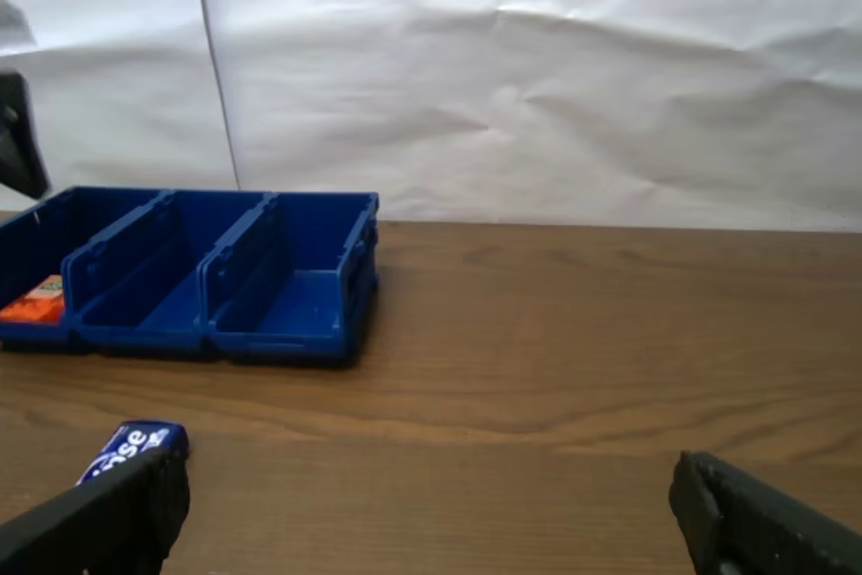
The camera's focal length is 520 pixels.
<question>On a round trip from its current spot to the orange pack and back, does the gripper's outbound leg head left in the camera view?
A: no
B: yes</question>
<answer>B</answer>
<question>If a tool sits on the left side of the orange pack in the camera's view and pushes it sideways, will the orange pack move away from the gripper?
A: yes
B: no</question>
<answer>B</answer>
